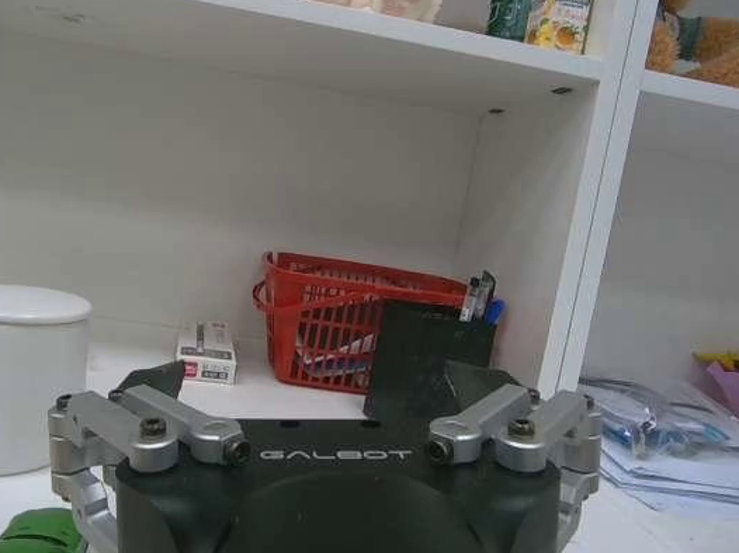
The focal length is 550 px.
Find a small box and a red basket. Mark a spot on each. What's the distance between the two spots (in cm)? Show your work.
Small box: at (207, 354), depth ≈ 53.1 cm
Red basket: at (322, 303), depth ≈ 52.0 cm
Difference across the image ≈ 12.1 cm
Depth difference = 53.1 - 52.0 = 1.1 cm
Straight-line distance = sqrt(difference across the image^2 + depth difference^2) = sqrt(12.1^2 + 1.1^2) = 12.1 cm
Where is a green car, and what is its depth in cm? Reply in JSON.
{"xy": [41, 543], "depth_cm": 23.1}
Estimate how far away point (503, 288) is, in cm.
58.2
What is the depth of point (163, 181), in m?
0.678
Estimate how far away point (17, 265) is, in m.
0.672
